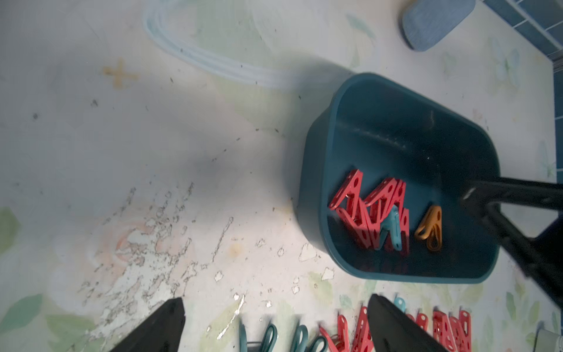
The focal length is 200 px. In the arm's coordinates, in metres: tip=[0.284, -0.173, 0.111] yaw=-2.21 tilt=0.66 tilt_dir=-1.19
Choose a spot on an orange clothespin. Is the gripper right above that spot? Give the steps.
Orange clothespin: pixel (429, 231)
Spot straight below the gripper: (235, 252)
Error right in the picture ≈ 0.244 m
Error up in the picture ≈ 0.010 m
Picture right, in the arm's axes = (cos(yaw), sin(yaw)) = (cos(-2.21), sin(-2.21)) = (-0.597, -0.803)
Picture up, in the arm's axes = (-sin(yaw), cos(yaw)) = (0.803, -0.597)
Move = error right × picture right + error up × picture up = 0.244 × (-0.597, -0.803) + 0.010 × (0.803, -0.597) = (-0.138, -0.202) m
Target = tip + move = (0.284, -0.173) + (-0.138, -0.202) = (0.146, -0.375) m
Length of the move = √((-0.138)² + (-0.202)²) = 0.245 m
Lined up (within 0.02 m)? 0.245 ≥ 0.02, so no
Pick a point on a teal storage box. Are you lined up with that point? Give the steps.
Teal storage box: pixel (382, 131)
Spot straight below the gripper: (235, 252)
Error right in the picture ≈ 0.179 m
Error up in the picture ≈ 0.128 m
Picture right, in the arm's axes = (cos(yaw), sin(yaw)) = (cos(-2.21), sin(-2.21)) = (-0.597, -0.803)
Picture up, in the arm's axes = (-sin(yaw), cos(yaw)) = (0.803, -0.597)
Move = error right × picture right + error up × picture up = 0.179 × (-0.597, -0.803) + 0.128 × (0.803, -0.597) = (-0.004, -0.220) m
Target = tip + move = (0.284, -0.173) + (-0.004, -0.220) = (0.280, -0.393) m
Length of the move = √((-0.004)² + (-0.220)²) = 0.220 m
Lined up (within 0.02 m)? 0.220 ≥ 0.02, so no
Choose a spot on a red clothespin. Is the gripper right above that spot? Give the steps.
Red clothespin: pixel (442, 329)
Spot straight below the gripper: (235, 252)
Error right in the picture ≈ 0.284 m
Error up in the picture ≈ -0.118 m
Picture right, in the arm's axes = (cos(yaw), sin(yaw)) = (cos(-2.21), sin(-2.21)) = (-0.597, -0.803)
Picture up, in the arm's axes = (-sin(yaw), cos(yaw)) = (0.803, -0.597)
Move = error right × picture right + error up × picture up = 0.284 × (-0.597, -0.803) + (-0.118) × (0.803, -0.597) = (-0.264, -0.158) m
Target = tip + move = (0.284, -0.173) + (-0.264, -0.158) = (0.020, -0.331) m
Length of the move = √((-0.264)² + (-0.158)²) = 0.308 m
Lined up (within 0.02 m)? 0.308 ≥ 0.02, so no
